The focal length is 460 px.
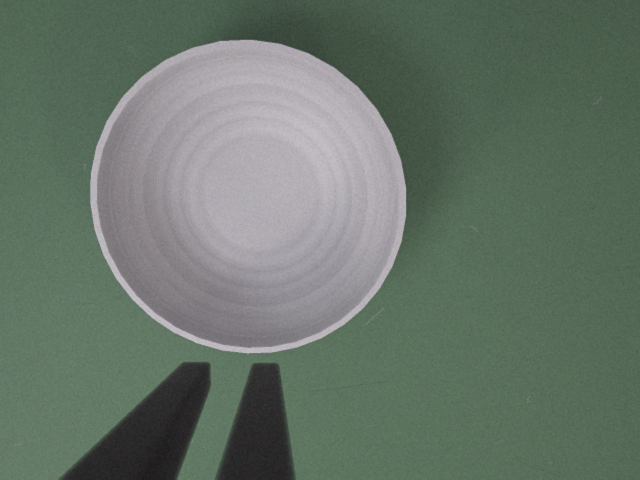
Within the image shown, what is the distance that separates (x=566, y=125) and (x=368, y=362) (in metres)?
0.176

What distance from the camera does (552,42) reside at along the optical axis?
24.4 cm

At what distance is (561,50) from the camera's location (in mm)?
245

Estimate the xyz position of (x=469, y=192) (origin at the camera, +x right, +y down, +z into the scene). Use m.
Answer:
(0.084, -0.027, 0.262)

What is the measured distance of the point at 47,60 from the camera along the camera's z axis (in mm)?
245

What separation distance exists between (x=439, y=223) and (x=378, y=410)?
0.124 meters

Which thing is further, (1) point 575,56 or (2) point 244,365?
(2) point 244,365

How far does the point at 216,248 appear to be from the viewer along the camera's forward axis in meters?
0.264

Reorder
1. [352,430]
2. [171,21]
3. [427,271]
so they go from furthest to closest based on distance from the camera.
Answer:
1. [352,430]
2. [427,271]
3. [171,21]

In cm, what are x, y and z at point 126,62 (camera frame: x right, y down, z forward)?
(-10.2, -9.4, 24.5)

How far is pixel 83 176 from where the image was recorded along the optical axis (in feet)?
0.849

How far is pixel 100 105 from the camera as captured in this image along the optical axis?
0.821 feet

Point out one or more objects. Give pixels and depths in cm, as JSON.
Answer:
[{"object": "bowl", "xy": [248, 196], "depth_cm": 25.8}]

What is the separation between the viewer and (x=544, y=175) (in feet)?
0.852

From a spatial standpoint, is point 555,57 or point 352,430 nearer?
point 555,57

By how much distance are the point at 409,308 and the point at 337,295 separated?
2.17 inches

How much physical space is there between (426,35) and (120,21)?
0.159 m

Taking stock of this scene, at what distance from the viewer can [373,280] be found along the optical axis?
9.11 inches
